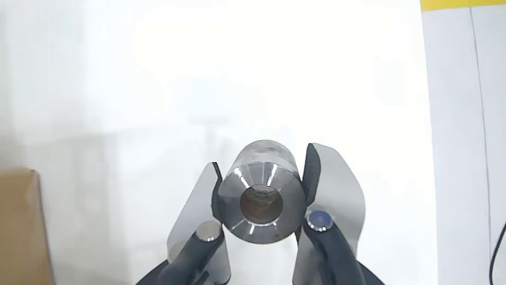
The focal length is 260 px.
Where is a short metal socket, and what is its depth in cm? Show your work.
Position in the image: (261, 199)
Edge pixels: (218, 204), (300, 182)
Size in the image = sqrt((300 - 218)^2 + (204 - 182)^2) = 85 px
Physical size: about 3.4 cm
Depth = focal length * physical size / size in the image = 260 * 3.4 / 85 = 10.4 cm
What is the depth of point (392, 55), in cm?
20.5
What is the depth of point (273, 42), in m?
0.207
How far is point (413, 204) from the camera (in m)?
0.213
